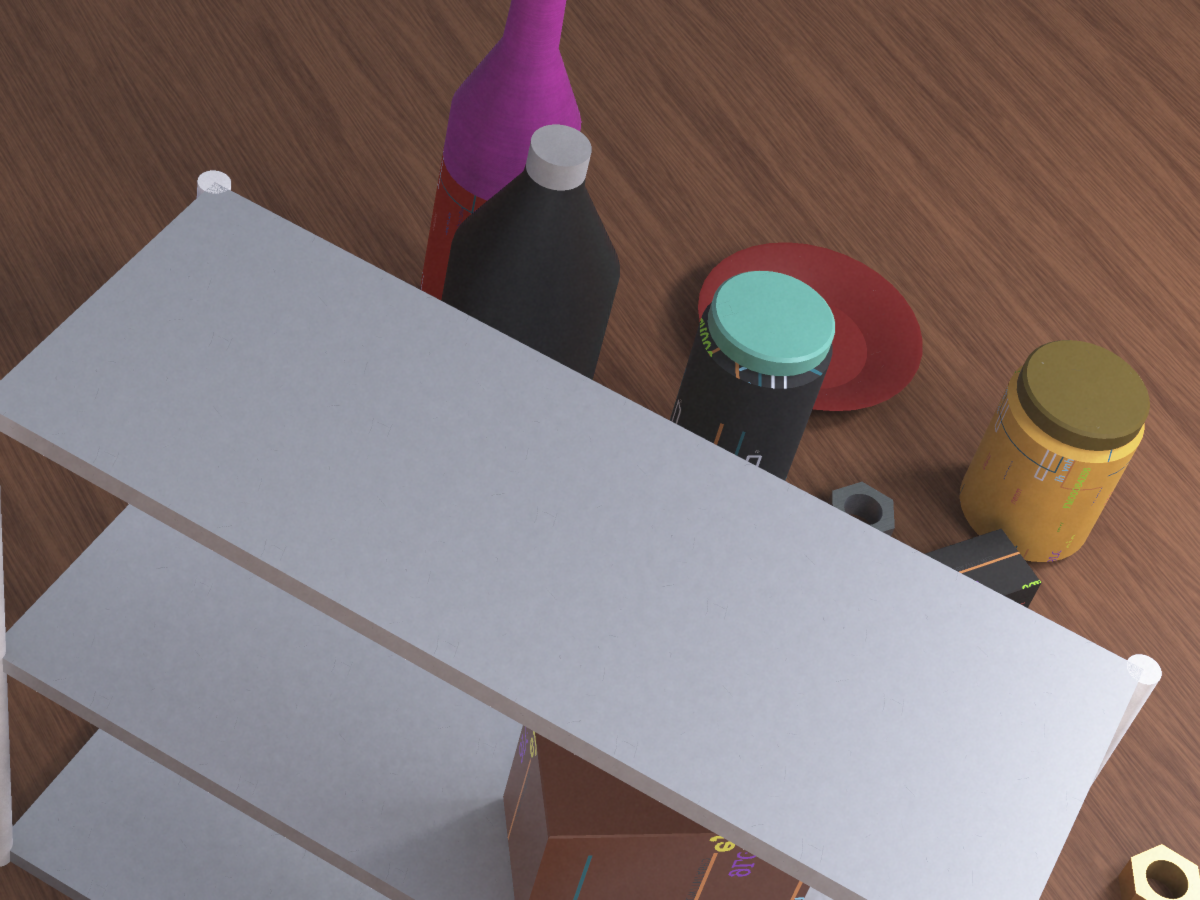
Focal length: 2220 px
further back: the jar at <757, 368> or the surface at <507, 344>:
jar at <757, 368>
further back: the nut at <1162, 871> or the surface at <319, 697>:
nut at <1162, 871>
further back: the surface at <599, 209> or the surface at <805, 675>:
surface at <599, 209>
further back: the surface at <754, 115> or the surface at <479, 789>:
surface at <754, 115>
the surface at <109, 353> distance from lens (inches):
35.2
measured distance the jar at <757, 368> to the nut at <1162, 871> (inches):
14.1
Distance (the surface at <479, 789>, the surface at <109, 353>) (inches):
10.1
